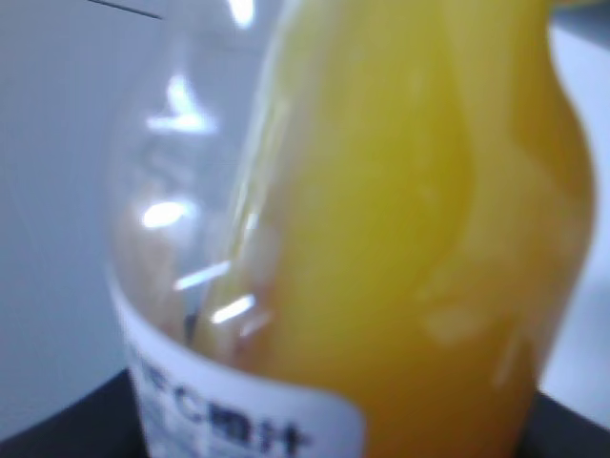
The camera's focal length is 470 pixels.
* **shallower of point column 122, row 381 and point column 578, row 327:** Point column 122, row 381
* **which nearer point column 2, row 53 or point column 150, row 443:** Point column 150, row 443
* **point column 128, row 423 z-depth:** 7 centimetres
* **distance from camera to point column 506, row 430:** 7 centimetres
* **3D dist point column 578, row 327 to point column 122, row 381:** 17 centimetres
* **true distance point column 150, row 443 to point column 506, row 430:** 5 centimetres
